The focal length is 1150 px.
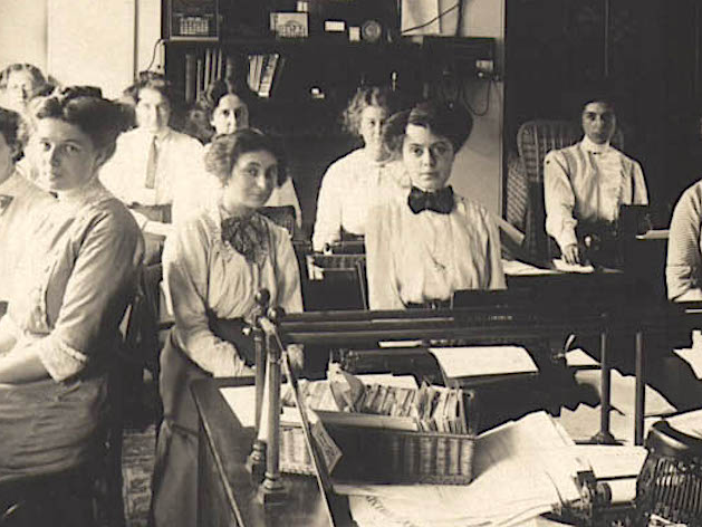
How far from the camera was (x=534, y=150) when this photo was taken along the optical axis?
414cm

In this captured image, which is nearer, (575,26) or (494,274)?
(494,274)

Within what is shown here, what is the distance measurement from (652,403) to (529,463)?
623 millimetres

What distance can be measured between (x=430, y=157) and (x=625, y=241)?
2.88ft

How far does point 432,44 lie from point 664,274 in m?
1.09

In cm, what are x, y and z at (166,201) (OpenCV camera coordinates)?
(-51, -17, 321)

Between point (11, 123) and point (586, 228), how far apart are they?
2.23m

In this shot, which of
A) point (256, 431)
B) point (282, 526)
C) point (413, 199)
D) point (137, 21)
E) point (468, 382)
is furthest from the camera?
point (413, 199)

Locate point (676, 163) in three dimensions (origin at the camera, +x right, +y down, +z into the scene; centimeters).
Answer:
(113, -35, 400)

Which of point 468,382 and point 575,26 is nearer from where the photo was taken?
point 468,382

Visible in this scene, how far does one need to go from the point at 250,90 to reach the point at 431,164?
602mm

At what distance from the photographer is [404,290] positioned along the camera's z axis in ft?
11.7

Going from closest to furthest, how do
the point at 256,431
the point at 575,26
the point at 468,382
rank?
the point at 256,431 < the point at 468,382 < the point at 575,26

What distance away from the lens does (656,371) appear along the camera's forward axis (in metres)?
2.72

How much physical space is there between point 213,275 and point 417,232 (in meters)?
0.79

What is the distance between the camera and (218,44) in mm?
3397

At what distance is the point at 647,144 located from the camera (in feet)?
13.6

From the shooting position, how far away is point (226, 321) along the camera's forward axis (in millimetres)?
3100

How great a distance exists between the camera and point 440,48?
12.4 ft

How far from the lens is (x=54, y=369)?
8.98 ft

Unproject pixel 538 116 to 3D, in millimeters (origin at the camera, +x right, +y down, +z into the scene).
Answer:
(682, -534, 4202)

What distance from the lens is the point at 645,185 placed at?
4106 millimetres

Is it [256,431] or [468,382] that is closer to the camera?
[256,431]
